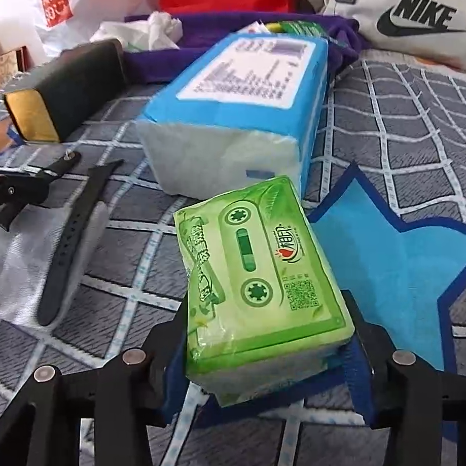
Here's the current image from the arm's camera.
Camera distance of the blue star? Tell me briefly. Answer: Maybe 5.7 in.
Tell me how far into the scene the green tissue pack sits, measured from the camera. Answer in a sentence. Answer: It's roughly 4.0 in from the lens.
Is the green tissue pack more than 1 in in width? Write 1 for yes and 0 for no. Answer: 1
